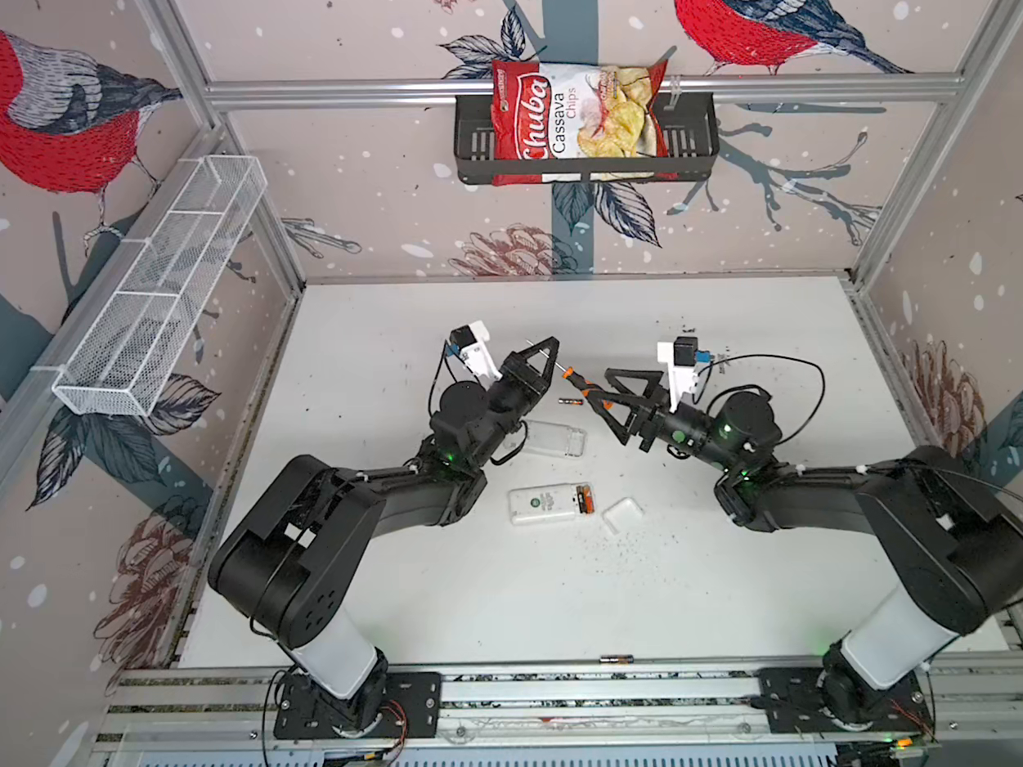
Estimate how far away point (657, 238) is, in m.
1.224
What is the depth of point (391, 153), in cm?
106.6
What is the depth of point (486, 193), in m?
1.137
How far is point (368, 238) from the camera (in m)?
1.204
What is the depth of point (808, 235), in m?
1.213
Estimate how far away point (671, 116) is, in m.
0.943
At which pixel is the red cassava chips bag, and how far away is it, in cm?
(540, 111), 88.3 cm
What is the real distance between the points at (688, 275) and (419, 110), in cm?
63.1
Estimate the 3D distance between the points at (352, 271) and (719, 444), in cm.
87.4
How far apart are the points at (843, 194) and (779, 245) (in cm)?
15.4
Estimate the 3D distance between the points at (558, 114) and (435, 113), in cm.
24.8
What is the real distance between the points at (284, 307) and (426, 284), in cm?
30.3
